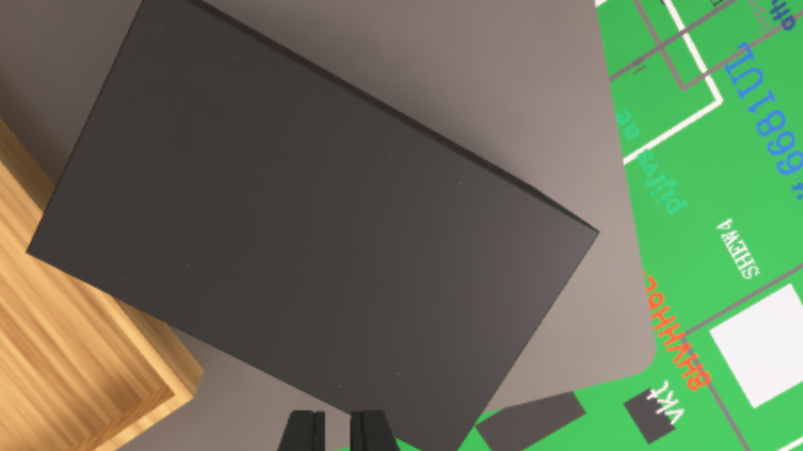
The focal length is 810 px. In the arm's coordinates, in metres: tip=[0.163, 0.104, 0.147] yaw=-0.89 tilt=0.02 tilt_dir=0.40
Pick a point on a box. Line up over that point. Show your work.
Box: pixel (306, 224)
Spot straight below the gripper: (330, 249)
Offset right in the image ≈ -0.008 m
Offset up in the image ≈ 0.009 m
Image right, in the arm's axes = (cos(yaw), sin(yaw)) = (cos(-0.89), sin(-0.89)) = (0.629, -0.777)
Image up, in the arm's axes = (-sin(yaw), cos(yaw)) = (0.777, 0.629)
Move = offset right * image right + offset up * image up = -0.008 * (0.629, -0.777) + 0.009 * (0.777, 0.629) = (0.002, 0.012) m
Goal = tip + move = (0.163, 0.104) + (0.002, 0.012) = (0.165, 0.116) m
Distance to move = sqrt(0.002^2 + 0.012^2) = 0.012 m
Lined up to begin with (within 0.02 m)? 0.012 < 0.02, so yes
